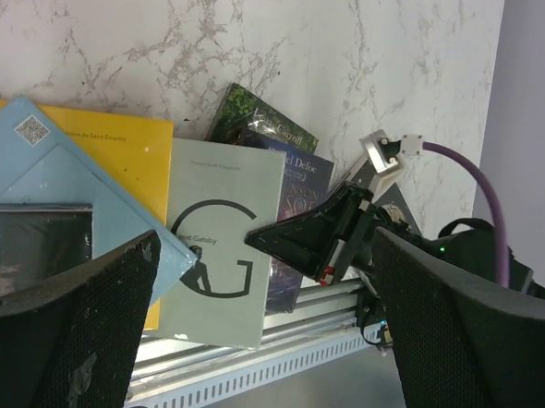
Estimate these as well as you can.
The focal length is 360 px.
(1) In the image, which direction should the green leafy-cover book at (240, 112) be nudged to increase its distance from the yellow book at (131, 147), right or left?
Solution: right
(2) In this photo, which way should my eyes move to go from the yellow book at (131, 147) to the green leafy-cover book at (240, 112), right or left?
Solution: right
